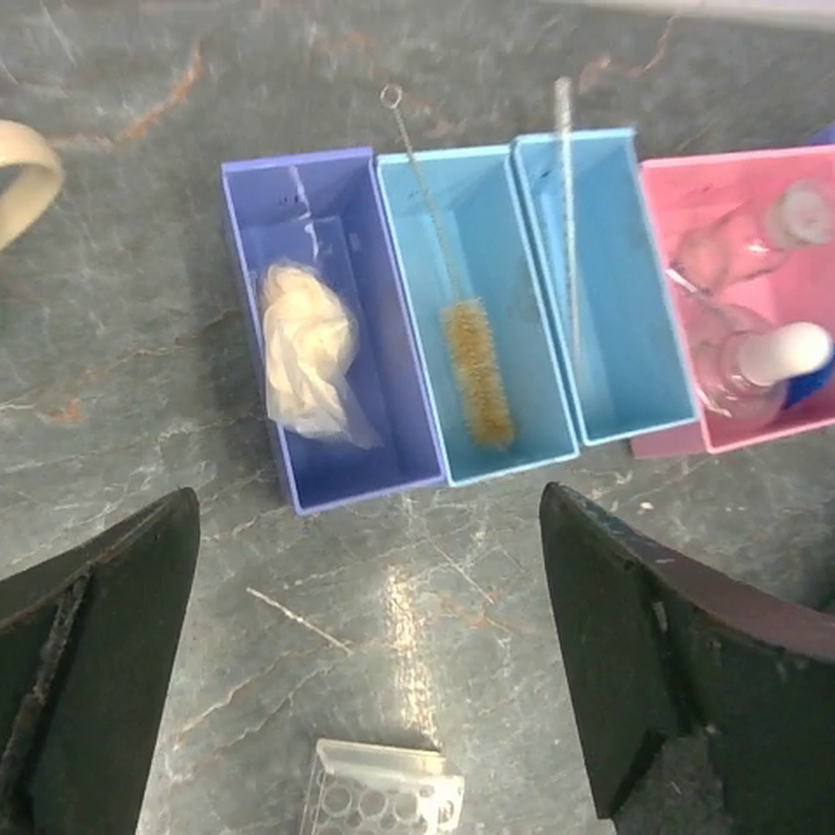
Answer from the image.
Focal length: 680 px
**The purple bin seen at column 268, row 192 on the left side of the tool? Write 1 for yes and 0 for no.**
1

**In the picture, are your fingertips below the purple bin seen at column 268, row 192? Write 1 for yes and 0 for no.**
1.

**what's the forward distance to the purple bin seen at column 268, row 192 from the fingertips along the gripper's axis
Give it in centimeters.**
23.1 cm.

